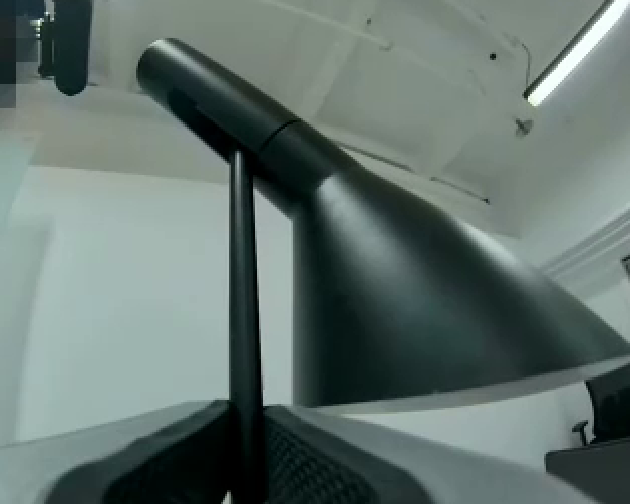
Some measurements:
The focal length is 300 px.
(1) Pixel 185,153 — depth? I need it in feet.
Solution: ~7 feet.
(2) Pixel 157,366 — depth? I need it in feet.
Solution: ~4 feet.
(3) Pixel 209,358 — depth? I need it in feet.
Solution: ~4 feet.
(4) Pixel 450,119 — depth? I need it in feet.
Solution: ~10 feet.
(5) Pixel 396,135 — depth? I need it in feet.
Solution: ~10 feet.
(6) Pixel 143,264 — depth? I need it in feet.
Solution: ~4 feet.
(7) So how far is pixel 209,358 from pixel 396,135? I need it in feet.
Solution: ~9 feet.
